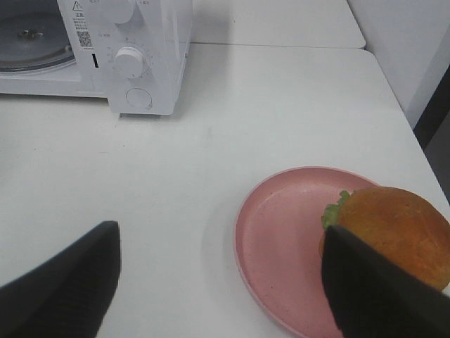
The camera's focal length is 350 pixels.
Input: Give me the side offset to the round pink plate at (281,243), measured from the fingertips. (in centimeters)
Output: Right 6.5 centimeters.
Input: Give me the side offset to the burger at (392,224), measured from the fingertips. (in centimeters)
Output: Right 12.8 centimeters.
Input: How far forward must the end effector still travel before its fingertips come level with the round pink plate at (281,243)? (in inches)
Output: Approximately 8.5 inches.
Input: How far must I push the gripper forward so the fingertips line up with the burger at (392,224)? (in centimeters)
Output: Approximately 12.6 centimeters.
